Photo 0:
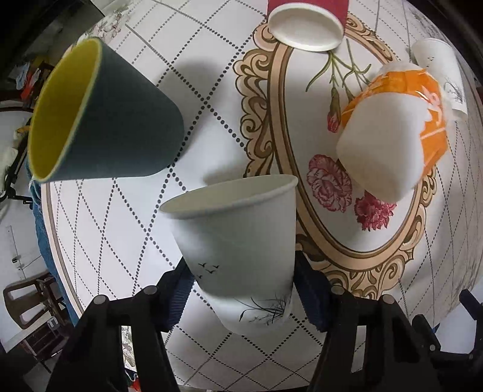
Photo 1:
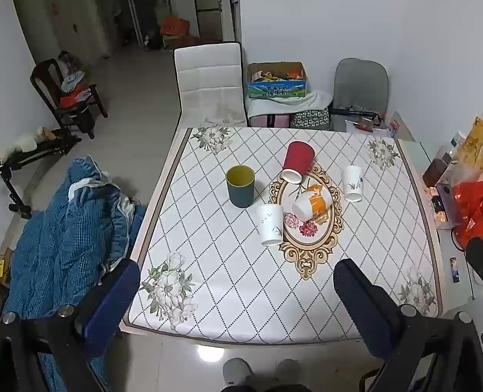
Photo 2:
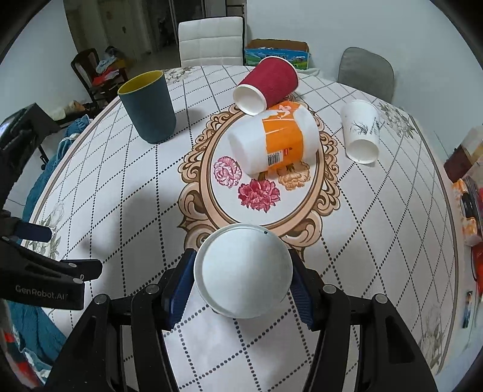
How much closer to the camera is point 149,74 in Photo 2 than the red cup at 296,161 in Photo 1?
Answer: 45.0 cm
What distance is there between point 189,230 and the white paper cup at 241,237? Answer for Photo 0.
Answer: 2.1 cm
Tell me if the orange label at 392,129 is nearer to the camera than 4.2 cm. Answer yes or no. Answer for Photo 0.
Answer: no
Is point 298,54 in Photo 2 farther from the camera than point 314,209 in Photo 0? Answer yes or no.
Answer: yes
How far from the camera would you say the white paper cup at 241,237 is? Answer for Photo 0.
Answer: 7.0 cm
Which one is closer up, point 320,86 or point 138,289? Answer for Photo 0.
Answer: point 320,86
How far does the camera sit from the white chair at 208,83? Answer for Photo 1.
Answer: 130.9 cm
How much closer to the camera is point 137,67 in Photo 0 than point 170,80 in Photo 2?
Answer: 26.1 cm
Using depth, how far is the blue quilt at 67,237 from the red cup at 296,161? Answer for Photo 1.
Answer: 99.0 cm
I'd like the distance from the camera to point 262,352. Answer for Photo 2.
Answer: 13.7 cm
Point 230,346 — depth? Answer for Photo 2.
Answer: 14.1 cm
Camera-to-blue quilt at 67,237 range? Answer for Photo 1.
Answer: 83.5 cm
